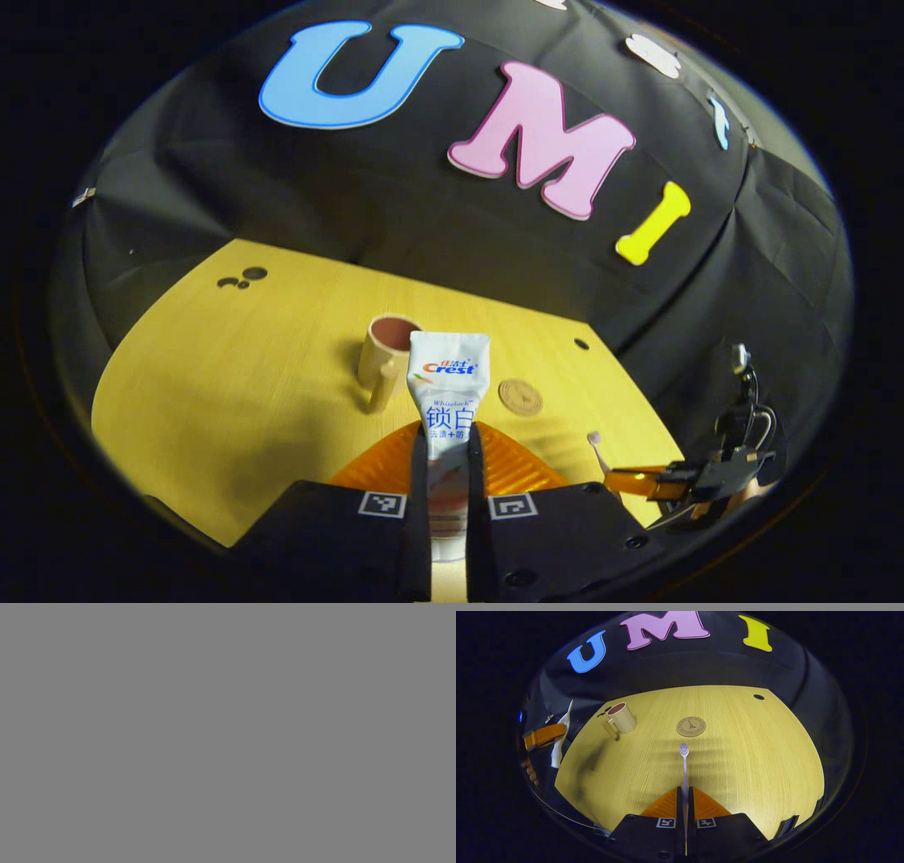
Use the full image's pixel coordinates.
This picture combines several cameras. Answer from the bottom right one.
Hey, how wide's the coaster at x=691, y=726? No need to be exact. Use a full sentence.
The coaster at x=691, y=726 is approximately 9 centimeters in width.
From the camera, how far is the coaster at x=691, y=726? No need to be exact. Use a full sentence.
The picture puts the coaster at x=691, y=726 at a depth of 34 centimeters.
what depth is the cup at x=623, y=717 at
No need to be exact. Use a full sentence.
As far as I can tell, the cup at x=623, y=717 is 32 centimeters from the camera.
